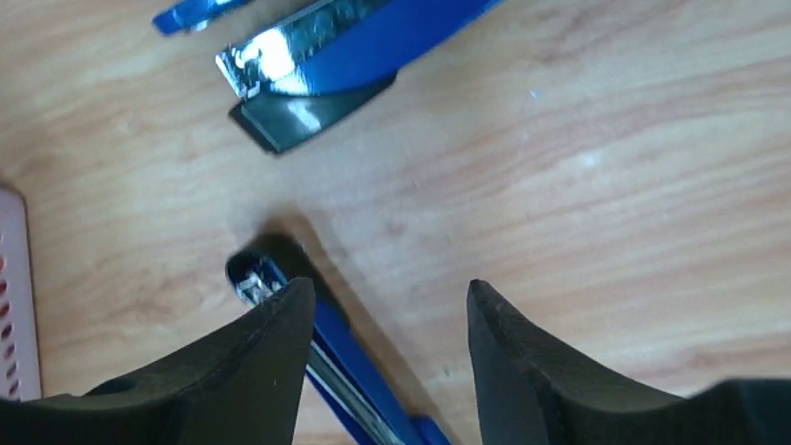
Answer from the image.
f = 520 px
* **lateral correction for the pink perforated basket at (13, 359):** left 212 millimeters
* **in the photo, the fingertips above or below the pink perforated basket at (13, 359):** above
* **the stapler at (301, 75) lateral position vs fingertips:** left 32 millimeters
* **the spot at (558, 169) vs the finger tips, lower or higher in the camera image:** higher
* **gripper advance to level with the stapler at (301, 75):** 76 millimeters
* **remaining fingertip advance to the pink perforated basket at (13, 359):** 45 millimeters
